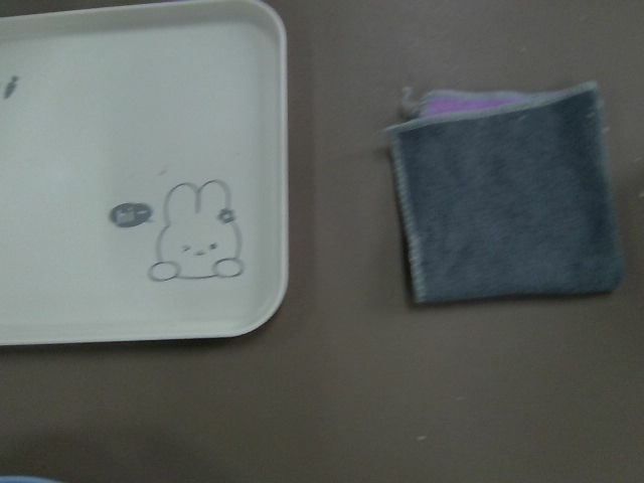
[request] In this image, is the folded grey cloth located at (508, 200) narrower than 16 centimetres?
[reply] yes
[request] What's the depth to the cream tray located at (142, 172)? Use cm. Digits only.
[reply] 30.5
